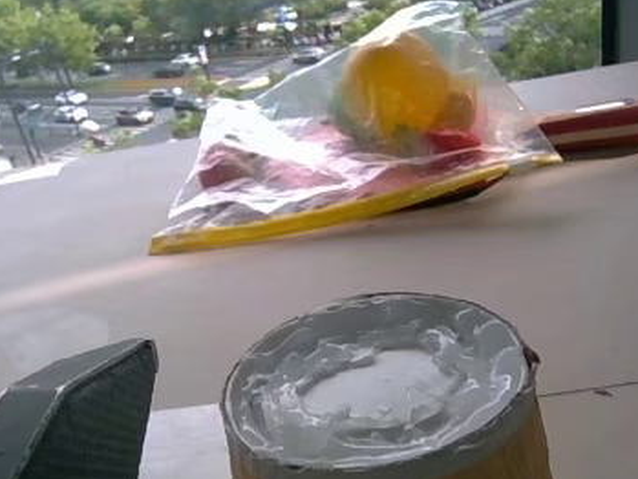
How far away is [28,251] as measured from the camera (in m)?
0.48

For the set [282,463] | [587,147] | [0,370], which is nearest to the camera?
[282,463]

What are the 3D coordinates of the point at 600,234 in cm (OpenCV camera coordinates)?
(13.7, -0.2, 34.7)

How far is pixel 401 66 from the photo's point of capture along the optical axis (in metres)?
0.43

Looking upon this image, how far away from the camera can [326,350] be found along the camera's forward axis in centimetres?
13.4

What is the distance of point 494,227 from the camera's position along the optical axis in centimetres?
37.6

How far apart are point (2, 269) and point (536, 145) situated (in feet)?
1.09

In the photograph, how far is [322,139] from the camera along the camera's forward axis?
46.9 centimetres

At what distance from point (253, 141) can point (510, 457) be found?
0.39 meters

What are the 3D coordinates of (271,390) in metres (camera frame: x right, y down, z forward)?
(-0.008, 0.027, 0.126)

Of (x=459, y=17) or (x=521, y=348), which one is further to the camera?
(x=459, y=17)

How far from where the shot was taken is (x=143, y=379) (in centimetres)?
9.6

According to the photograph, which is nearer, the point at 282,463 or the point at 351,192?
the point at 282,463

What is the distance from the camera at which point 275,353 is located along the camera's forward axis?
0.14 metres

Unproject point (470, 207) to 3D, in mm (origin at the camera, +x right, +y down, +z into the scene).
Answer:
(85, -17, 405)

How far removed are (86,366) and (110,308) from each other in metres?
0.30

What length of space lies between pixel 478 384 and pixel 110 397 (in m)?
0.06

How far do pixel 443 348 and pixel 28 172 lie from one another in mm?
610

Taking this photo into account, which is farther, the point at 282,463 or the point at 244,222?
the point at 244,222

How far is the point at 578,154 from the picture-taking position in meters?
0.45

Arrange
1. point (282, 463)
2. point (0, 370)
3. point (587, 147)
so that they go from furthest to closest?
point (587, 147) > point (0, 370) > point (282, 463)

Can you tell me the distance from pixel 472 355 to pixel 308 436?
0.104ft

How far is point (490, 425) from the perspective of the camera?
106 millimetres
